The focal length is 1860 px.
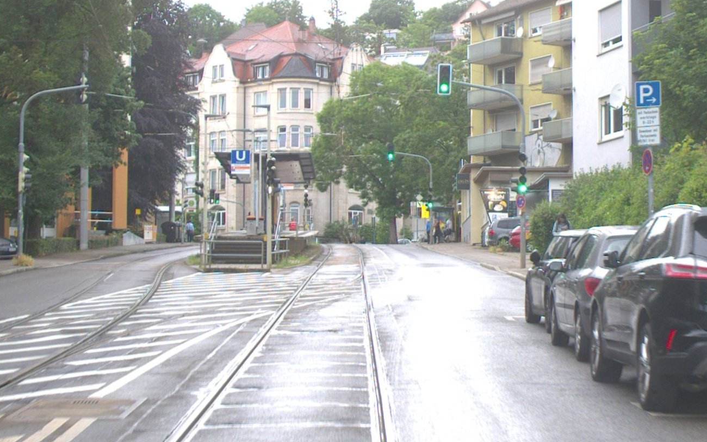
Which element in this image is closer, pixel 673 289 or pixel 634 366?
pixel 673 289

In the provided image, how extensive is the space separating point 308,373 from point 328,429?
4991mm

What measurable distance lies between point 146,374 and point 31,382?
1183 millimetres

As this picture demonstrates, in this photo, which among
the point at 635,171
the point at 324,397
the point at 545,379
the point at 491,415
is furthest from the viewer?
the point at 635,171

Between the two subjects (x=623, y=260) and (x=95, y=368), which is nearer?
(x=623, y=260)

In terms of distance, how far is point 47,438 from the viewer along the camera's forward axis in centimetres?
1314

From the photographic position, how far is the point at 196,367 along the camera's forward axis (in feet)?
63.0

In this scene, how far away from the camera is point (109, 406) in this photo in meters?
15.2

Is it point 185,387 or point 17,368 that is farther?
point 17,368

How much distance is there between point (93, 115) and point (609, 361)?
191 feet

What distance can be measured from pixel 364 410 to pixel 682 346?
2585 millimetres

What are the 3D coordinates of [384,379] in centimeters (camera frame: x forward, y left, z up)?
(1798, -30, -152)

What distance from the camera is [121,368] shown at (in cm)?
1904

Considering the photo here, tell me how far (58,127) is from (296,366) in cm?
5549

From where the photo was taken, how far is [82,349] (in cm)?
2189

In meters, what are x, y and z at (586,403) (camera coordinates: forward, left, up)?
(15.92, -1.99, -1.55)

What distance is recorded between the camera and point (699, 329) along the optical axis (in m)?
14.5

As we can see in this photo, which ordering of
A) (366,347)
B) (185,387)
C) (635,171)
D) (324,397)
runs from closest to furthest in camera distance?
(324,397)
(185,387)
(366,347)
(635,171)

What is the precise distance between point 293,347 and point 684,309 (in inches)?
326

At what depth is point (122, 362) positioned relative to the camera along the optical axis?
1999cm

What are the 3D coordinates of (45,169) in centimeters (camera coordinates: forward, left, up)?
(7185, 1184, 197)

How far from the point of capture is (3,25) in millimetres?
73883

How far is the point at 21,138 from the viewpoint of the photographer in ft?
239
